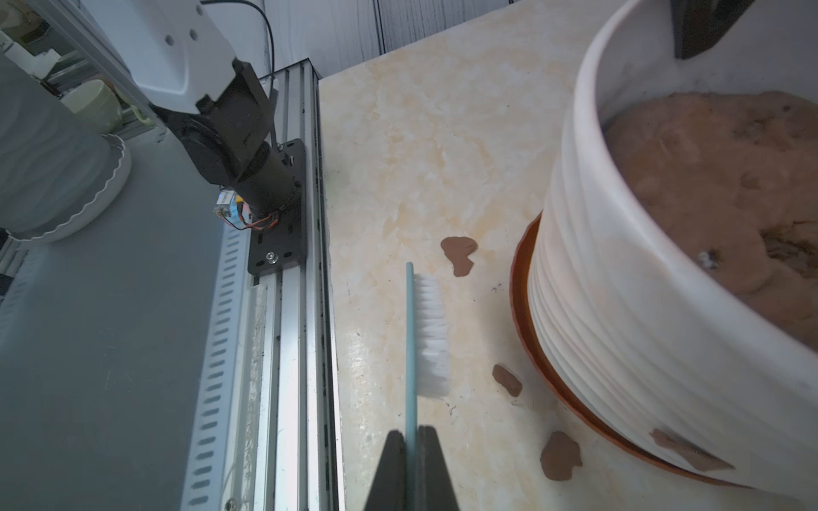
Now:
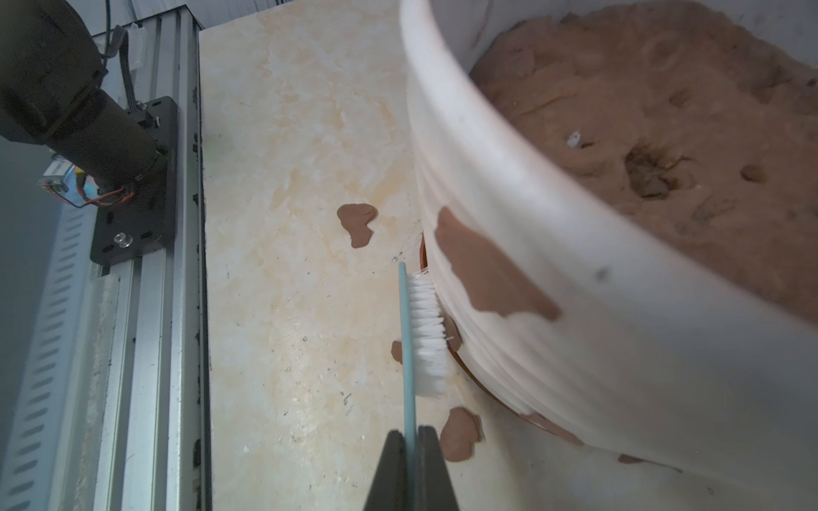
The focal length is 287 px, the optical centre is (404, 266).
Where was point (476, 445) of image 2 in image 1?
[574, 468]
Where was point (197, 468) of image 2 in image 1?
[326, 447]
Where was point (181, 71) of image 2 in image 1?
[306, 116]
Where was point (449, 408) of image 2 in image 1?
[548, 432]
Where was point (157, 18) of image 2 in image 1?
[286, 70]
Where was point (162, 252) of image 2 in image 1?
[298, 268]
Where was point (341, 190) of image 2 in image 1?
[444, 224]
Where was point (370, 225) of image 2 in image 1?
[470, 257]
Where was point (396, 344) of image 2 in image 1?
[498, 367]
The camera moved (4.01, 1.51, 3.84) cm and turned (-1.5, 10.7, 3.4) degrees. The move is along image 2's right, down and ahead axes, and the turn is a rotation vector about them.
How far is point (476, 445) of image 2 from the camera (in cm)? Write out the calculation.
In image 1: (574, 468)
Lens distortion: small, but non-square pixels can throw off triangulation
Estimated depth ≈ 17.5 cm
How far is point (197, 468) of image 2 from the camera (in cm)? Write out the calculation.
In image 1: (326, 447)
Lens distortion: small, but non-square pixels can throw off triangulation
Estimated depth ≈ 19.2 cm
